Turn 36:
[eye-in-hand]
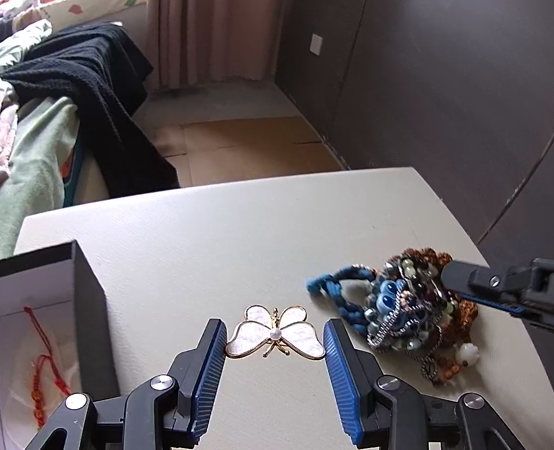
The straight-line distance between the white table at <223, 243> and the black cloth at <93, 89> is 51 cm.
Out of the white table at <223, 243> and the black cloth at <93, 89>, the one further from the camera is the black cloth.
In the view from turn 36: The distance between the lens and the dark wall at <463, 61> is 51 cm.
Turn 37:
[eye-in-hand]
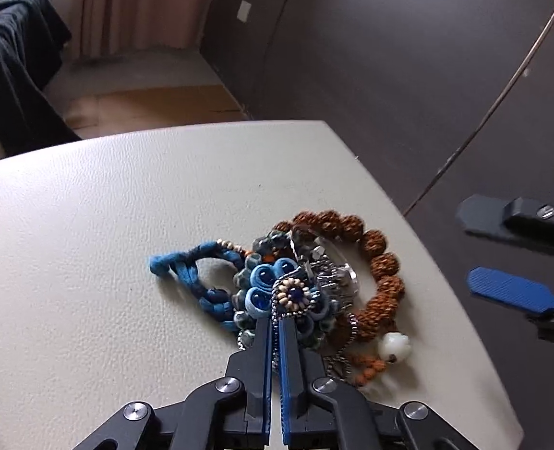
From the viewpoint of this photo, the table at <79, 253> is 13 cm away.
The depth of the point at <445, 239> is 53 cm.
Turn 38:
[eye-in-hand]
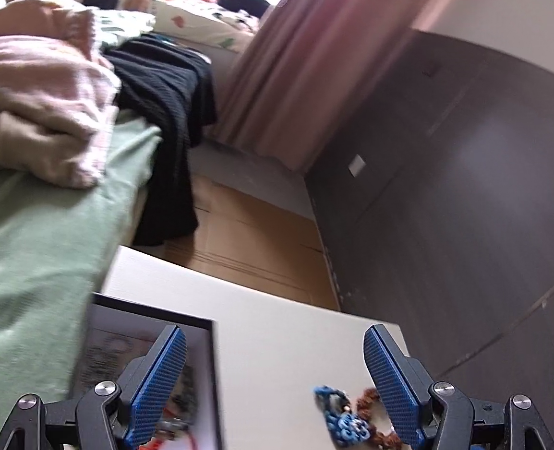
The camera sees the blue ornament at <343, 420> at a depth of 26 cm.
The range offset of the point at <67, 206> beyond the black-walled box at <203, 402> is 10 cm.
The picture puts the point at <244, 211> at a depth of 127 cm.
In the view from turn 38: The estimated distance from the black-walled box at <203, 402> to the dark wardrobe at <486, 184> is 88 cm.
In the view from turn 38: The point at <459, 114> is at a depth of 87 cm.
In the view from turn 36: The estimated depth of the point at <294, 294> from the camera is 20 cm.
